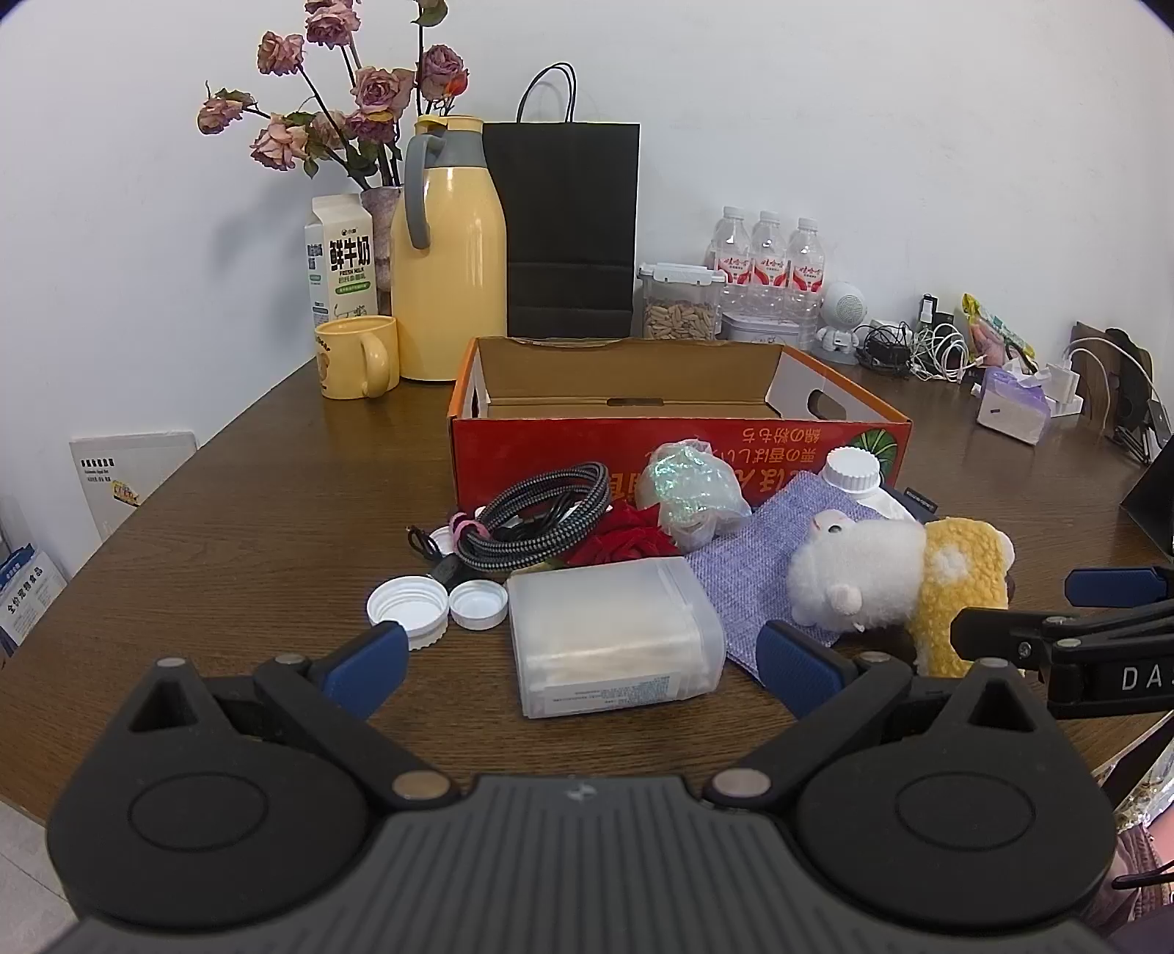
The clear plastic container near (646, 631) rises 1.7 inches from the tabletop.
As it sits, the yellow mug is 3.0 inches tall.
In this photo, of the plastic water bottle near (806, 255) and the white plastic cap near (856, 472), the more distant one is the plastic water bottle.
